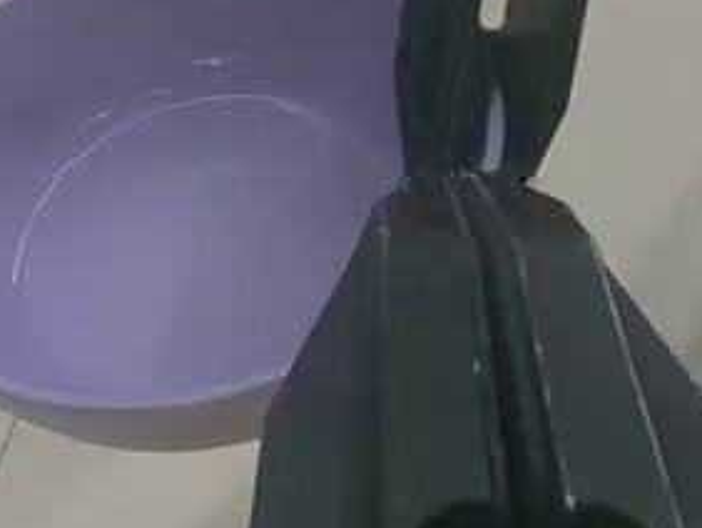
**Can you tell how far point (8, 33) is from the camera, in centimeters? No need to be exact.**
20 centimeters

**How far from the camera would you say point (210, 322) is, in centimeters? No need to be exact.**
20 centimeters

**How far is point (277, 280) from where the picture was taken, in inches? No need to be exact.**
8 inches

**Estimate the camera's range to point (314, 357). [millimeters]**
73 millimeters

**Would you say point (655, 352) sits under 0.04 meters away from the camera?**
no

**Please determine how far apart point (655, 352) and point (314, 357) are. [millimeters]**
24 millimeters

